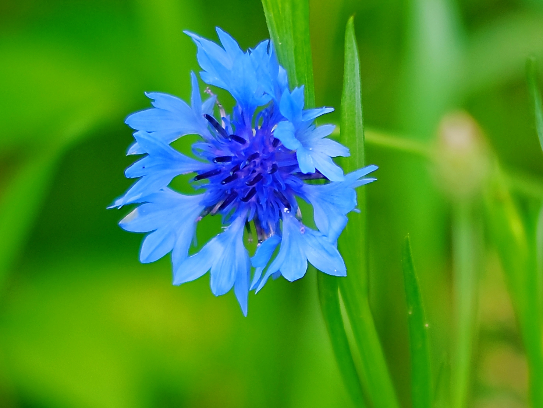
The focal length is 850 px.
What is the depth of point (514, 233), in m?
0.142
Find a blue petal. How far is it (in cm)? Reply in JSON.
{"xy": [220, 263], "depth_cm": 12.1}
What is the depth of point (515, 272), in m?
0.142
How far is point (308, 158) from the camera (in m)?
0.110
